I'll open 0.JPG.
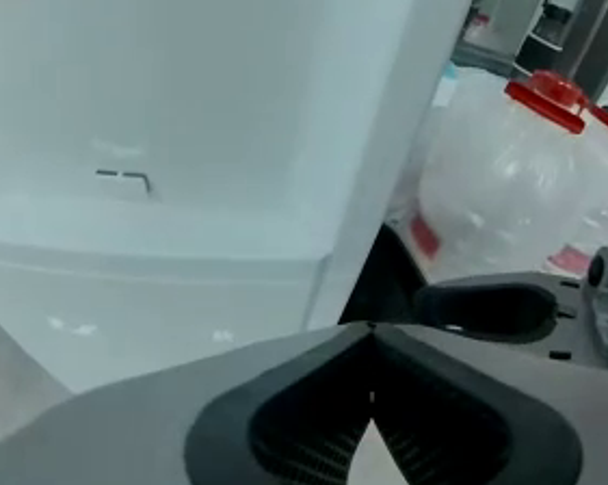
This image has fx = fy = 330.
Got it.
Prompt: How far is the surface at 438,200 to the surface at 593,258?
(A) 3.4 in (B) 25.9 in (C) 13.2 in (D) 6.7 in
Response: (C) 13.2 in

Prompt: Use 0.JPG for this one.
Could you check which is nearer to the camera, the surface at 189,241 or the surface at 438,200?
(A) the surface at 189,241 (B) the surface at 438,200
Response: (A) the surface at 189,241

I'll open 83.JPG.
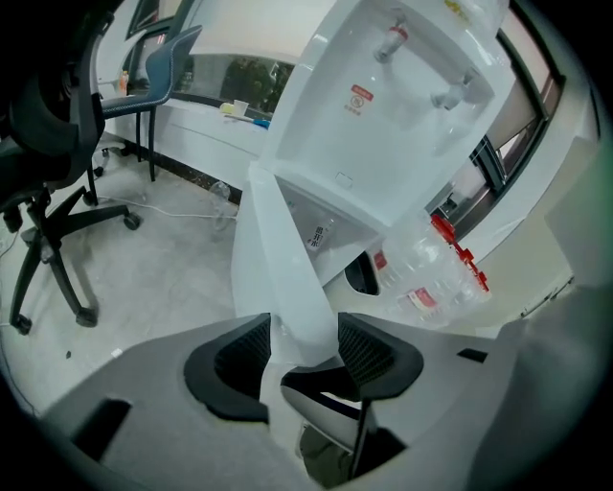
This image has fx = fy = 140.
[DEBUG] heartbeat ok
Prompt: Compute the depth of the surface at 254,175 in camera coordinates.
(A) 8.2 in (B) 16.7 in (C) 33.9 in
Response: (A) 8.2 in

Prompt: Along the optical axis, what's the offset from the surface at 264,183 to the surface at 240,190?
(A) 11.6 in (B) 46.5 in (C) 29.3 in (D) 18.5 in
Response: (D) 18.5 in

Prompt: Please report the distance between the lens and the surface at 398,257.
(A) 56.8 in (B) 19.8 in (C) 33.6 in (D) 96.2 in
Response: (B) 19.8 in

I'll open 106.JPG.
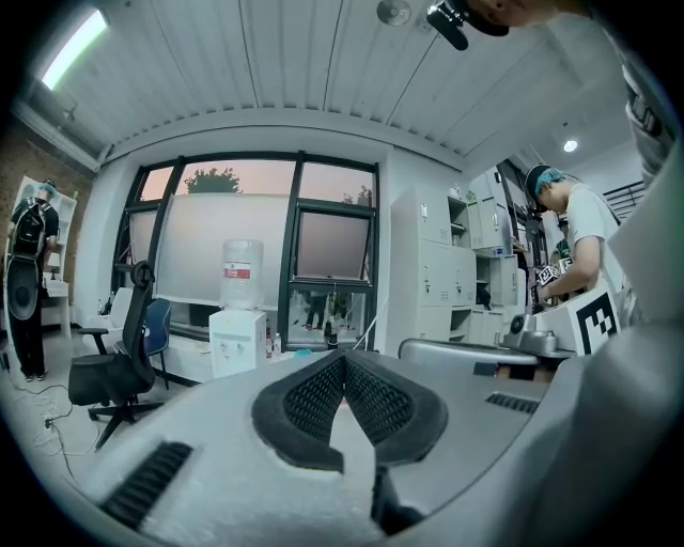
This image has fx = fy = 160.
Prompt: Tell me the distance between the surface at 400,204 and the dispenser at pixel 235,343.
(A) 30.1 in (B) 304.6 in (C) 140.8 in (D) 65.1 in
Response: (D) 65.1 in

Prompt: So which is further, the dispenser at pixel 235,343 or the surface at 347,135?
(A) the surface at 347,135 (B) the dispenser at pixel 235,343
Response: (A) the surface at 347,135

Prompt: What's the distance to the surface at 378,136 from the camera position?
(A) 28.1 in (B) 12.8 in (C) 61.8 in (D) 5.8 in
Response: (C) 61.8 in

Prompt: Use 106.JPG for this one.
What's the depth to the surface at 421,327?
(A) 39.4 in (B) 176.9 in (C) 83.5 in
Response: (A) 39.4 in

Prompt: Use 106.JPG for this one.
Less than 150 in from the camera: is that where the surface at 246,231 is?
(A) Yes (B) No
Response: (A) Yes

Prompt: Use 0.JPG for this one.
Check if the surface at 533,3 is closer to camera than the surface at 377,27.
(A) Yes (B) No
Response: (B) No

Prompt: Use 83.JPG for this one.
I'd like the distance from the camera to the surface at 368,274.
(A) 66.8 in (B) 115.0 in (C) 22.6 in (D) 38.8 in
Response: (C) 22.6 in

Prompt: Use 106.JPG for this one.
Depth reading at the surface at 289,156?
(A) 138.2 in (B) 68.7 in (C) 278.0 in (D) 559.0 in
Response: (B) 68.7 in

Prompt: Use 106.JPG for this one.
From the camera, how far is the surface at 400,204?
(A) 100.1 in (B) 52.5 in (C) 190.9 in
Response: (B) 52.5 in

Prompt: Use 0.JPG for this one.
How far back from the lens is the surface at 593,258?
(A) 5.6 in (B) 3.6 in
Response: (A) 5.6 in

